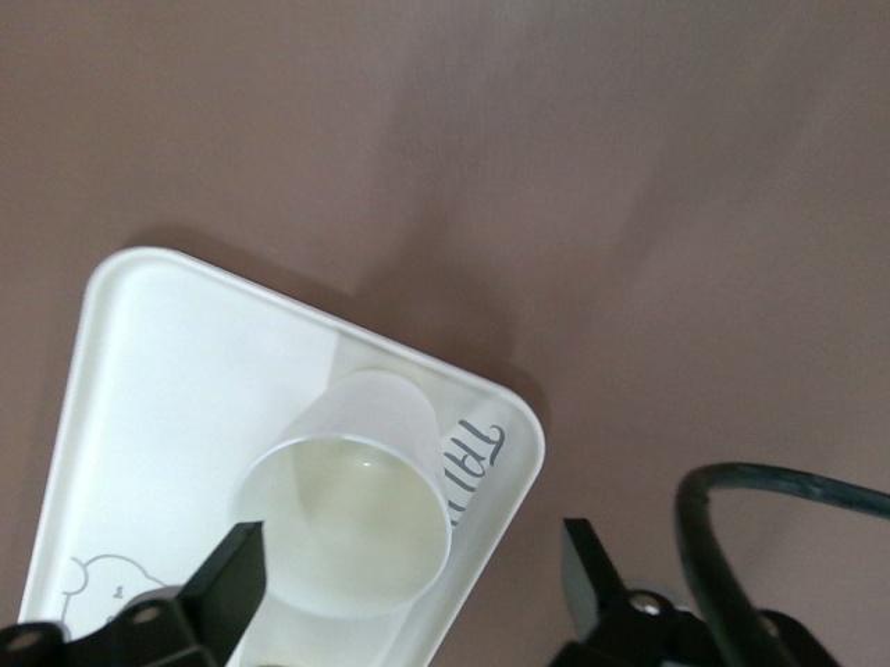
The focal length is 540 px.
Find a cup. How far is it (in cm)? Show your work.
Position in the image: (351, 563)
Edges: (232, 510), (442, 484)
Size in the image = sqrt((442 - 232)**2 + (510 - 484)**2) = 212 px
Actual size ~ 7.2 cm
Depth = focal length * actual size / size in the image = 540 * 7.2 / 212 = 18.3 cm
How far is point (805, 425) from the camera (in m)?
0.259
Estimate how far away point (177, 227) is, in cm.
23.8
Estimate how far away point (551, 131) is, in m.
0.221
